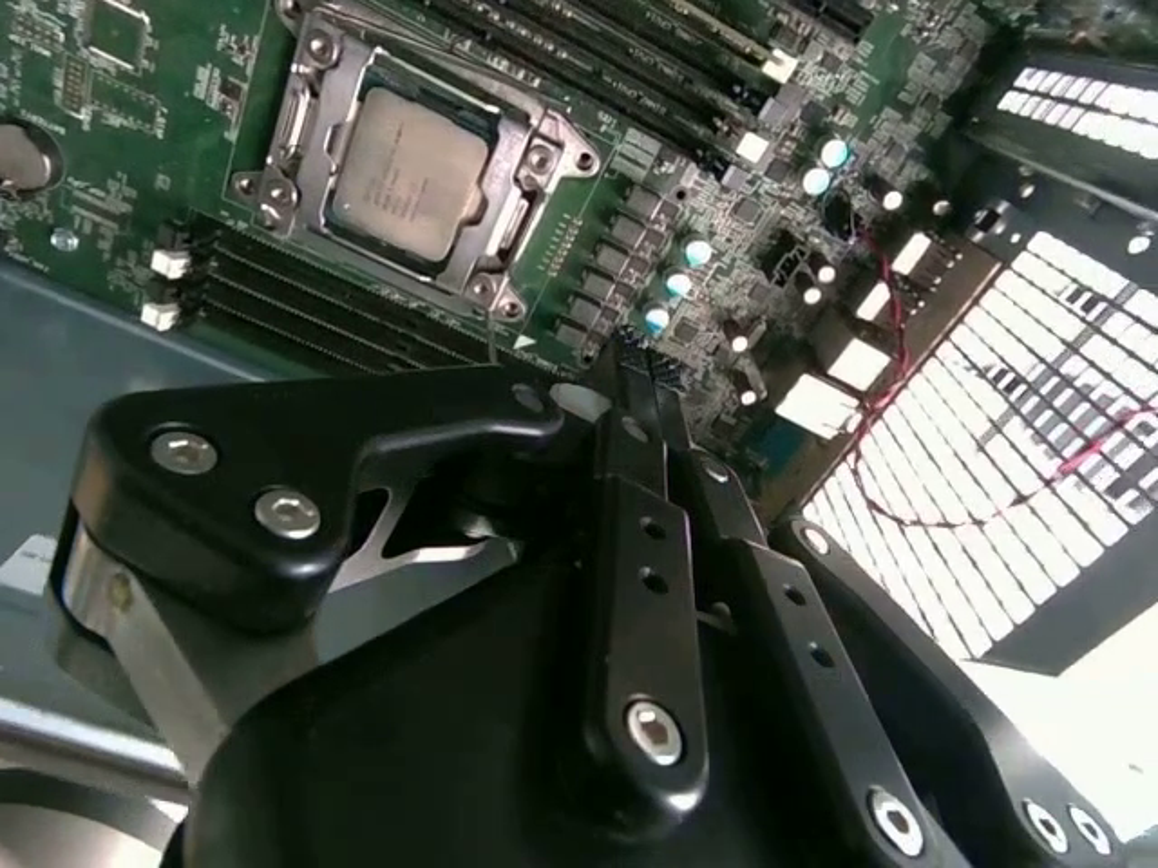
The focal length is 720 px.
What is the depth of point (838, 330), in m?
0.23
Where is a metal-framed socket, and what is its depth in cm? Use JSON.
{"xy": [290, 136], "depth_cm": 21.6}
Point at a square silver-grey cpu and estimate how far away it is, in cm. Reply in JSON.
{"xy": [409, 174], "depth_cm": 22.0}
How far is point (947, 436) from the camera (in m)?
0.19
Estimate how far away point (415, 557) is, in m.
0.10
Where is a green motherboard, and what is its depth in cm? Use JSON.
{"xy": [127, 91], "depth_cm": 21.6}
